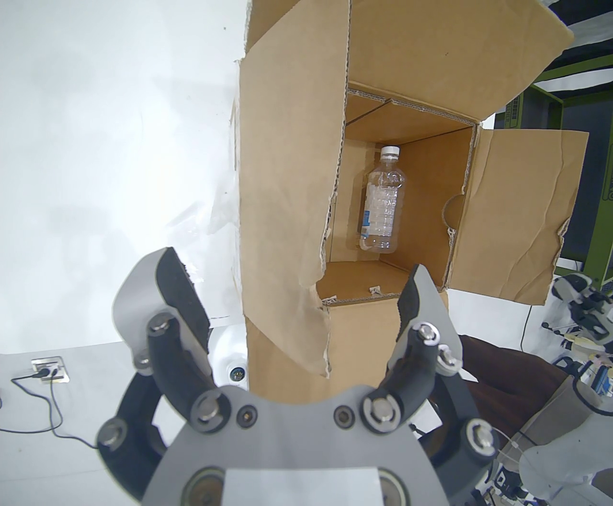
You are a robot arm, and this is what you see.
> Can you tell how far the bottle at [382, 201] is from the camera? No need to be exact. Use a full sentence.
The depth of the bottle at [382, 201] is 391 millimetres.
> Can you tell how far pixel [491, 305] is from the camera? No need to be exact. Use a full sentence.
The depth of pixel [491, 305] is 1782 millimetres.
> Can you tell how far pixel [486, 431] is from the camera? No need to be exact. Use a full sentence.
The depth of pixel [486, 431] is 62 millimetres.
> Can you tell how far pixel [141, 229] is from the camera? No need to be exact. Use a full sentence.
The depth of pixel [141, 229] is 328 millimetres.
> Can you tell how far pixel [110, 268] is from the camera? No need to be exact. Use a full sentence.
The depth of pixel [110, 268] is 325 millimetres.
